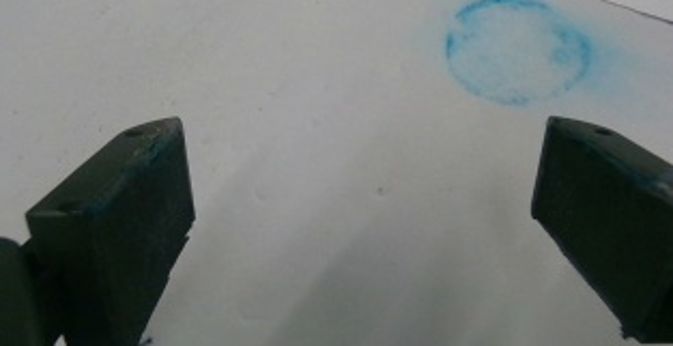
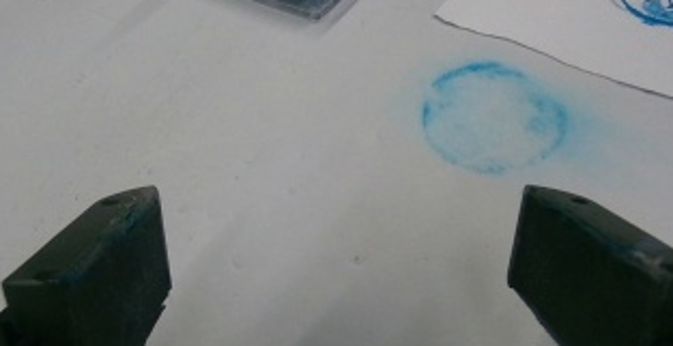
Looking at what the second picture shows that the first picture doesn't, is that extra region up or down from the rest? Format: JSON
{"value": "up"}

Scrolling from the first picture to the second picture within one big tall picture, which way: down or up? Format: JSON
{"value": "up"}

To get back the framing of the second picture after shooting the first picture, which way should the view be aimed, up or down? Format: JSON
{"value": "up"}

